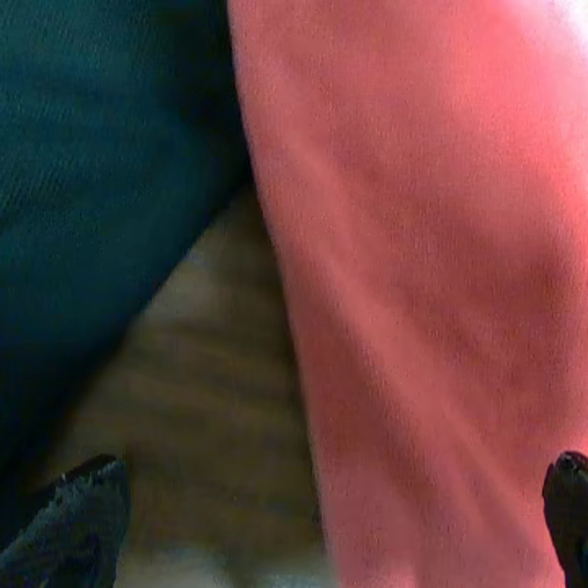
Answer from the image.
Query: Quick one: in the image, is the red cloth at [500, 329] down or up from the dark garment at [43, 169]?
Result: down
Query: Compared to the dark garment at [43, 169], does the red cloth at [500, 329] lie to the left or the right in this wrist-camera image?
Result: right
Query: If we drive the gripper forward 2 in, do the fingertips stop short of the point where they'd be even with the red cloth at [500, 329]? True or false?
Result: false
